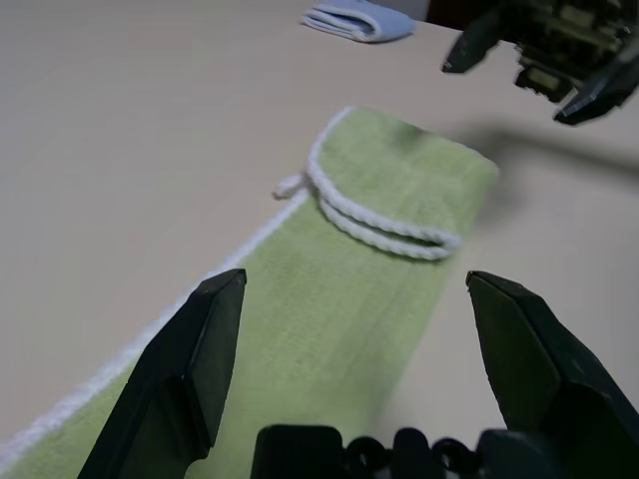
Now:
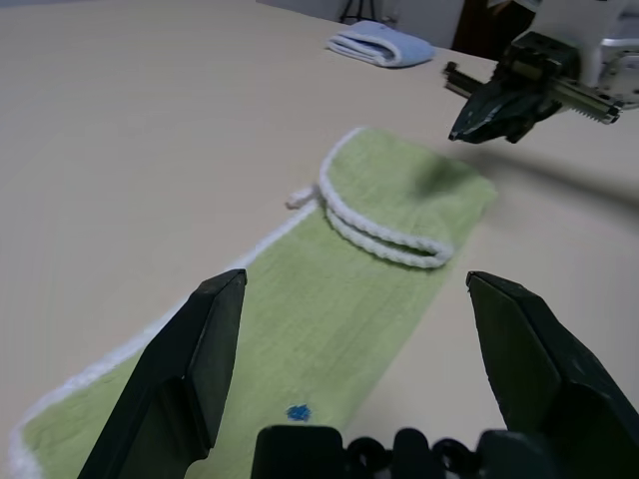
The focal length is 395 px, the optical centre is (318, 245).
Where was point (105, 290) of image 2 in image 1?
[75, 305]
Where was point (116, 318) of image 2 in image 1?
[89, 338]
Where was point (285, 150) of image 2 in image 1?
[268, 134]
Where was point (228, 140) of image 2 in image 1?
[204, 125]
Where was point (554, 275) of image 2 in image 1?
[563, 260]
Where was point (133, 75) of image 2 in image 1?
[93, 56]
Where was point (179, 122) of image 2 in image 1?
[149, 107]
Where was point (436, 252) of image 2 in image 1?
[443, 242]
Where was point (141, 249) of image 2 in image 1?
[114, 254]
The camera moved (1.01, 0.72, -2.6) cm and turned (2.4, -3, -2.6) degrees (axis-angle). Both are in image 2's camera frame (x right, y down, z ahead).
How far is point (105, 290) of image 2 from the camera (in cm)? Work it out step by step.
In image 1: (75, 305)
Lens distortion: small
Corrected for the turn = (75, 305) rotated by (-2.4, 3, 2.6) degrees = (98, 310)
Parallax in y = 310 - 290 = 20 px
Pixels from centre = 310 - 245 = 65 px
Depth = (focal length · move down - pixels from centre · move ahead) / parallax = (395 · 0.72 - 65 · (-2.6)) / 20 = (284.4 - (-169)) / 20 = 453.4 / 20 = 22.7 cm
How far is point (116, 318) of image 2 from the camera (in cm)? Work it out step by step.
In image 1: (89, 338)
Lens distortion: small
Corrected for the turn = (89, 338) rotated by (-2.4, 3, 2.6) degrees = (109, 343)
Parallax in y = 343 - 318 = 25 px
Pixels from centre = 343 - 245 = 98 px
Depth = (focal length · move down - pixels from centre · move ahead) / parallax = (395 · 0.72 - 98 · (-2.6)) / 25 = (284.4 - (-254.8)) / 25 = 539.2 / 25 = 21.6 cm
